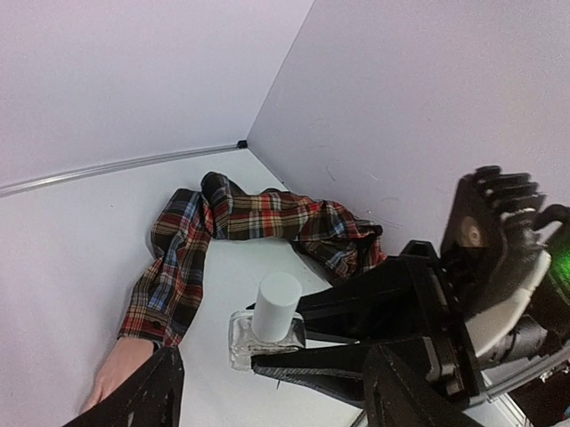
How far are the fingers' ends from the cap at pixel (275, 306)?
The gap is 2.0 centimeters.

